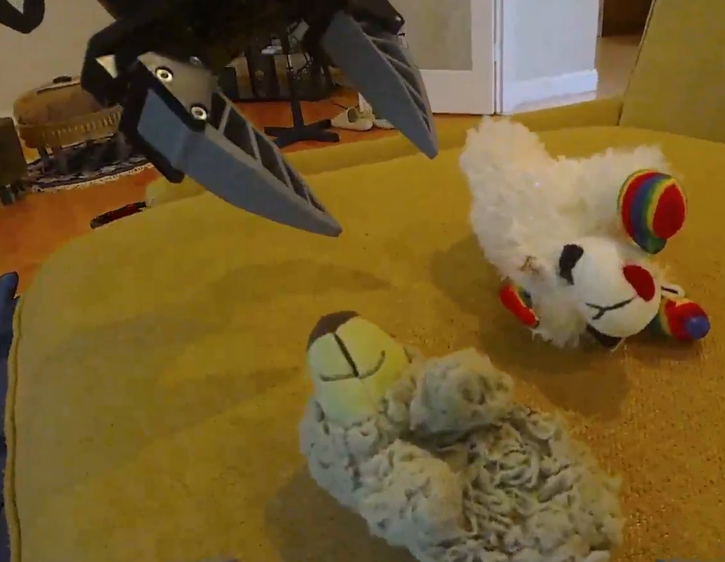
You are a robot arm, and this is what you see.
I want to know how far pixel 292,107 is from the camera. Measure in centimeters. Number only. 390.5
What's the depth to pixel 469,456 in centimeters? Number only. 15.8
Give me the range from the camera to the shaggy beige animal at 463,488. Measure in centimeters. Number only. 15.2
